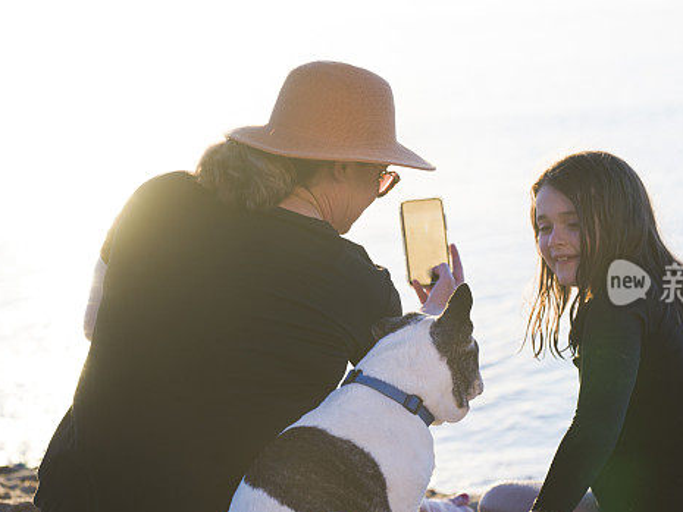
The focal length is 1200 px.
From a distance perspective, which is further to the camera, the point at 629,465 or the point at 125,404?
the point at 629,465

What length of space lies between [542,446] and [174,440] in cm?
489

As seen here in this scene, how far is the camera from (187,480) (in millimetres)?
4045

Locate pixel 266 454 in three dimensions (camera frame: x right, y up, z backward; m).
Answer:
(-0.24, -0.62, -3.76)

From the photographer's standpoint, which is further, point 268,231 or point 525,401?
point 525,401

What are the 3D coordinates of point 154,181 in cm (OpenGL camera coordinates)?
(-66, 26, -424)

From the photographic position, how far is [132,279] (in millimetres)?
4048

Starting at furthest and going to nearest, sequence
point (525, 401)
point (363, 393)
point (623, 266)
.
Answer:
point (525, 401)
point (623, 266)
point (363, 393)

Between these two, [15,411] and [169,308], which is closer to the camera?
[169,308]

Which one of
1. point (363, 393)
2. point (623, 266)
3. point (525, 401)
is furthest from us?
point (525, 401)

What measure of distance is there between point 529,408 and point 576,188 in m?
4.54

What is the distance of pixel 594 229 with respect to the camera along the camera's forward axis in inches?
187

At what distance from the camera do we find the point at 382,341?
4.06m

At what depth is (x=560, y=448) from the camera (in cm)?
434

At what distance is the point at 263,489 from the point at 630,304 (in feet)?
5.31

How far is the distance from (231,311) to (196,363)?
209 mm

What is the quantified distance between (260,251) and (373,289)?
0.44 meters

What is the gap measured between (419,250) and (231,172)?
1.13 m

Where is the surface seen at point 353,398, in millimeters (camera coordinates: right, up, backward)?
(38, -467, -3915)

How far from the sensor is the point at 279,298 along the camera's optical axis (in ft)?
13.1

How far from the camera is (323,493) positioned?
12.2ft

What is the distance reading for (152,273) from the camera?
4.02m

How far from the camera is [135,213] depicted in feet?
13.6
